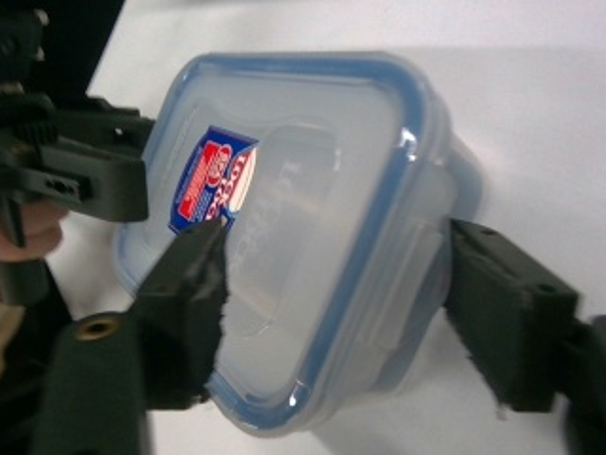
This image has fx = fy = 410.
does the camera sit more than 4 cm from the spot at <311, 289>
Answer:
yes
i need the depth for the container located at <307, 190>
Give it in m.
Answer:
approximately 0.095 m
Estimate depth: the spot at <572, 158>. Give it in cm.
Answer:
approximately 10.6 cm
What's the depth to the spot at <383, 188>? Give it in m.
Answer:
approximately 0.081 m
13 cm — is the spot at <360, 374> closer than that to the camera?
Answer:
yes
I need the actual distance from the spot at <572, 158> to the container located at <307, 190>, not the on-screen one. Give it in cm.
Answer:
approximately 7.0 cm
